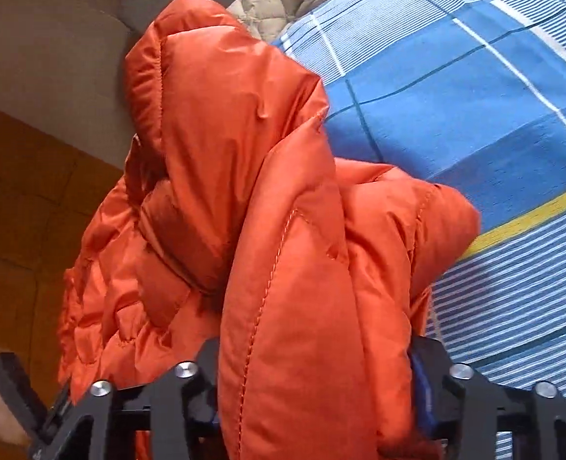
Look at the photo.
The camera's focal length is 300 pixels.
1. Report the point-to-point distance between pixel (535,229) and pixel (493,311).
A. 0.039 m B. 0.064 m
A
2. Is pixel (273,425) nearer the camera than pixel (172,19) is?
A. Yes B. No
A
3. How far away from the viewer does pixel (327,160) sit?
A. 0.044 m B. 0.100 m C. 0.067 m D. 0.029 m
B
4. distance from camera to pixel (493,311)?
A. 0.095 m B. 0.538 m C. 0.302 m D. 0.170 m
A
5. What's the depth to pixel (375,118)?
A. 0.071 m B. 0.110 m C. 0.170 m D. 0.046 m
C
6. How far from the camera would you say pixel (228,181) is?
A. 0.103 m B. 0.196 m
A
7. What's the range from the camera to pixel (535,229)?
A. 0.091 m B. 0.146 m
A
